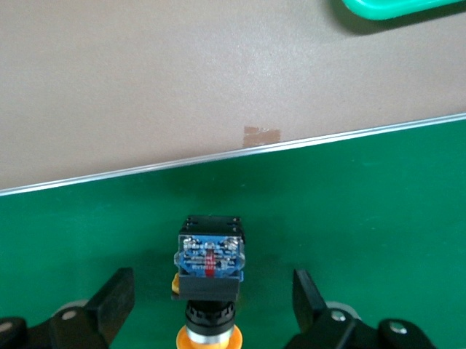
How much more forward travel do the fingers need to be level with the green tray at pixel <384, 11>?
approximately 38 mm
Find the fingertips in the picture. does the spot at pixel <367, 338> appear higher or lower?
lower
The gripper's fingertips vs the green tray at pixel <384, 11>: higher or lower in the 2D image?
lower
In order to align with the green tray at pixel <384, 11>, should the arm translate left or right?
right
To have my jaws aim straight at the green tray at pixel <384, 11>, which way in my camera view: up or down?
up
